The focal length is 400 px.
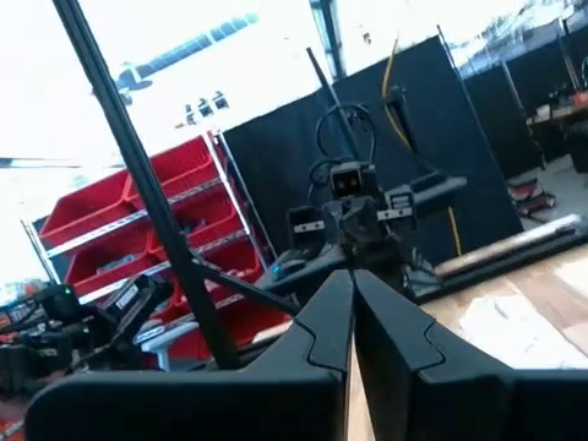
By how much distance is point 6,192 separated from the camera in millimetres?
3697

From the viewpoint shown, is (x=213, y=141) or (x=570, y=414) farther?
(x=213, y=141)

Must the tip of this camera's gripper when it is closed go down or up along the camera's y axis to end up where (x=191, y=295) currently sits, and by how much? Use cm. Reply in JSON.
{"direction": "down", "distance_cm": 13.1}

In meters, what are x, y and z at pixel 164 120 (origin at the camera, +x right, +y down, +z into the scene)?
(-1.180, -0.916, 3.696)

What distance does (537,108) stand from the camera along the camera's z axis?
13.809 feet

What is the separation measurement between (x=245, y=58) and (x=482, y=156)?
7.815 feet

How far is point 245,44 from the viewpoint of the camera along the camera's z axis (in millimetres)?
3677

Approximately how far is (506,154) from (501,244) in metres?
4.101

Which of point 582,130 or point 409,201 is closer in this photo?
point 409,201

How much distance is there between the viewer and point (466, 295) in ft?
2.253

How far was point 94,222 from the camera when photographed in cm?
255.6

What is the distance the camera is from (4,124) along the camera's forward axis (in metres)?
3.628

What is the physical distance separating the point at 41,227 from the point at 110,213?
1.917ft

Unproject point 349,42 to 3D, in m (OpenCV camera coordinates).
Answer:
(0.537, -1.701, 3.747)

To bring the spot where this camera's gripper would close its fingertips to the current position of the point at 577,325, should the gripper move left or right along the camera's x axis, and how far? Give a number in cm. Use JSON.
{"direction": "right", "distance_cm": 33.0}

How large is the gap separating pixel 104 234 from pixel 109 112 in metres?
1.993

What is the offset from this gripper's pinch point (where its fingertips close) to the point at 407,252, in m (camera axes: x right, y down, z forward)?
(0.215, 0.047, 0.685)

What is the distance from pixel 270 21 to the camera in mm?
3658

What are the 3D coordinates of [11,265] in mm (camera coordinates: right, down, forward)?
(-2588, 412, 3747)

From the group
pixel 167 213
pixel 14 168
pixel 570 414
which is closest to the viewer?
pixel 570 414

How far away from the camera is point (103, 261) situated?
2.672m

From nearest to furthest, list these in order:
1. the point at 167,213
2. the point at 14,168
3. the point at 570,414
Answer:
the point at 570,414 → the point at 167,213 → the point at 14,168

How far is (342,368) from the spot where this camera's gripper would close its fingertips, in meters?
0.052

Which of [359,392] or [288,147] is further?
[288,147]

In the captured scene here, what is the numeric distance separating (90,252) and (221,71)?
2.006 m

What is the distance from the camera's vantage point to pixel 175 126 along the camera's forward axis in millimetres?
3704

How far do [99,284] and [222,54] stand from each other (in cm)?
233.1
